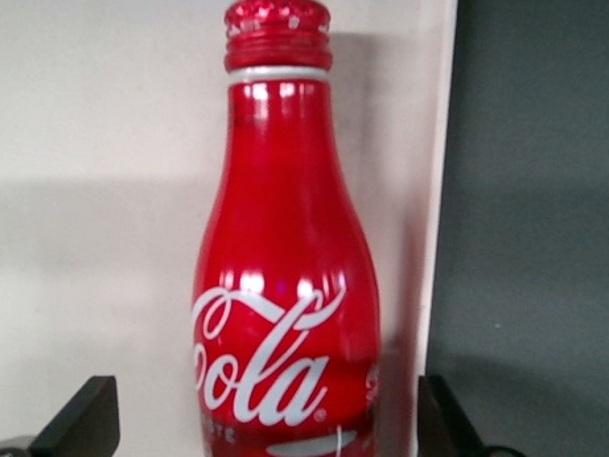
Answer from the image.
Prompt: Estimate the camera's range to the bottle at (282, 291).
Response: 12.6 cm

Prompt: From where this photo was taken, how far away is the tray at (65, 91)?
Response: 17.2 cm

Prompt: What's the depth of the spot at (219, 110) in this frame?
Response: 16.6 cm

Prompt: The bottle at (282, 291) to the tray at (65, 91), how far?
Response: 10.9 cm

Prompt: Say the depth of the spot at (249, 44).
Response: 12.7 cm

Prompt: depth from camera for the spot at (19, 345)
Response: 18.8 cm

